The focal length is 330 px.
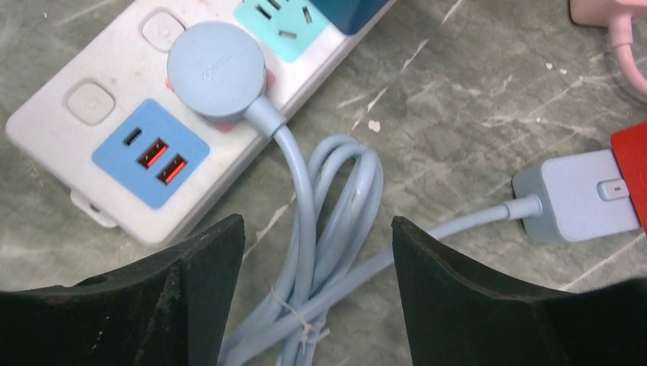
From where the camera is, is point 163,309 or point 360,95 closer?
point 163,309

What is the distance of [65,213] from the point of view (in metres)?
0.156

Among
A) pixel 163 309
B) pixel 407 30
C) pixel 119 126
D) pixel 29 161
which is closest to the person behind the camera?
pixel 163 309

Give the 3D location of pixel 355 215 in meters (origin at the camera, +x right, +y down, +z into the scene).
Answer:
(0.011, 0.015, 0.146)

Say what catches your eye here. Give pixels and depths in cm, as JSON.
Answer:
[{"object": "strip", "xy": [38, 126], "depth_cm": 12.8}]

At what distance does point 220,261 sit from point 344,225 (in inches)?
2.14

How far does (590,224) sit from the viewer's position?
168 mm

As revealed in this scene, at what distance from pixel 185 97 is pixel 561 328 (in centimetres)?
12.6

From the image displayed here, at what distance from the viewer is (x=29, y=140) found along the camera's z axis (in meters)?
0.127

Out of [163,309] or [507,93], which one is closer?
[163,309]

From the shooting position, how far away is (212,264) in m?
0.108

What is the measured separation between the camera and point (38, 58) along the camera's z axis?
15.7 cm

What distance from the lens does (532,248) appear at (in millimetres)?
197

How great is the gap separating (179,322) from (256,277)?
0.085 m

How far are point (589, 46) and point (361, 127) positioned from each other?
163mm

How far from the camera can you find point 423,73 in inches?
7.50

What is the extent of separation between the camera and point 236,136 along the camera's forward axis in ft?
0.461

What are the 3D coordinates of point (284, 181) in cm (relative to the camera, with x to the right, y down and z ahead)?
(-2.4, 0.0, 17.4)
